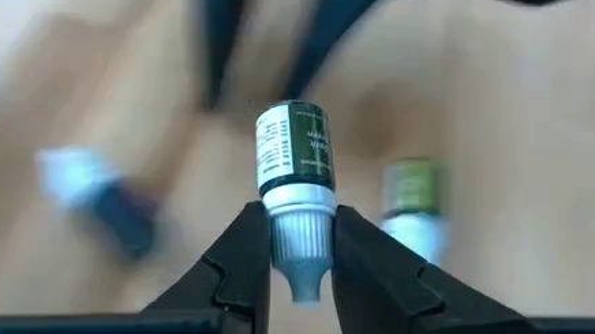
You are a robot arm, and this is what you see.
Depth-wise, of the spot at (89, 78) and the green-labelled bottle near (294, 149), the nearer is the green-labelled bottle near (294, 149).
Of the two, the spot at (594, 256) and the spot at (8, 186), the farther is the spot at (594, 256).
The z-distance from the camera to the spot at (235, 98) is 18.2cm.
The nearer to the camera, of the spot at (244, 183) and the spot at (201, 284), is the spot at (201, 284).
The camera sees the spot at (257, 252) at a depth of 7.8cm.
